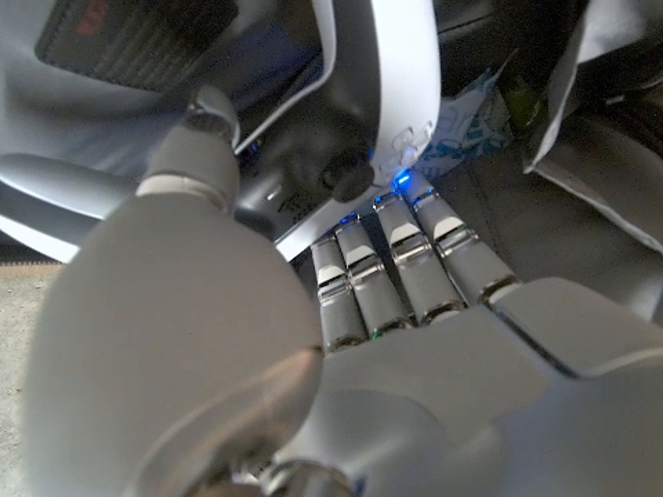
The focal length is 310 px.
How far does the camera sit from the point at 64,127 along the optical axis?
0.153 metres

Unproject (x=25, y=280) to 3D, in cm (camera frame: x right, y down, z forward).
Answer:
(-55.4, 5.5, 59.8)

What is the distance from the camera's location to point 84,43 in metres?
0.112

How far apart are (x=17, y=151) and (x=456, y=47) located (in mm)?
234

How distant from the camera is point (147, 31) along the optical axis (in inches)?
4.48

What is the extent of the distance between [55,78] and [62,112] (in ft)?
0.076

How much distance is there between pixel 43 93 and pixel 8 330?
673mm

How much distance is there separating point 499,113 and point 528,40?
43 mm

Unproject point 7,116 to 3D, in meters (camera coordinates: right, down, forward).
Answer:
(-0.133, -0.050, 0.137)

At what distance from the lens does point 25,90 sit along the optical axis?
0.126m

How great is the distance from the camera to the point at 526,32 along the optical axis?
0.587 feet

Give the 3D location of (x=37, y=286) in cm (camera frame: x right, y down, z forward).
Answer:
(-53.8, 6.5, 60.3)

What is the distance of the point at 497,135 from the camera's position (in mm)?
219

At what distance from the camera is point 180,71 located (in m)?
0.137

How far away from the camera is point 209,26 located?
12.0 cm

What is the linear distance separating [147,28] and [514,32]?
18.9cm

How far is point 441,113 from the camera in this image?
0.201 meters

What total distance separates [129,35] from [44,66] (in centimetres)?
3.3
